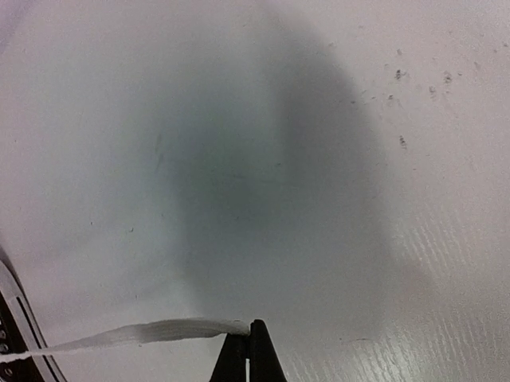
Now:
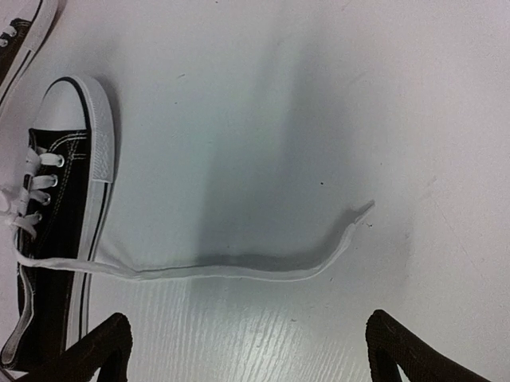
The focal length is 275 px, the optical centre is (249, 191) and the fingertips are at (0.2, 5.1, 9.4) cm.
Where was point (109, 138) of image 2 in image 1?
[4, 274]
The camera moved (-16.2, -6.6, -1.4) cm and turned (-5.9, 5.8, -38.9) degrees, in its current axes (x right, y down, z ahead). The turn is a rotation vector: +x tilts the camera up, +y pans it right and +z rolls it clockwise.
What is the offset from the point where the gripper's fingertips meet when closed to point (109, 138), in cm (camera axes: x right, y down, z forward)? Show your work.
Same point in image 1: (4, 274)
Lens distortion: too large to triangulate
Depth ~ 18.8 cm
Right of the camera ~ -10.6 cm
Down from the camera ~ -4.0 cm
From the fingertips = (right, down, depth) - fingertips = (-10.6, -4.0, 18.8) - (0.2, 5.1, 9.4) = (-10.8, -9.1, 9.4) cm
Would the fingertips close on that exact spot? no
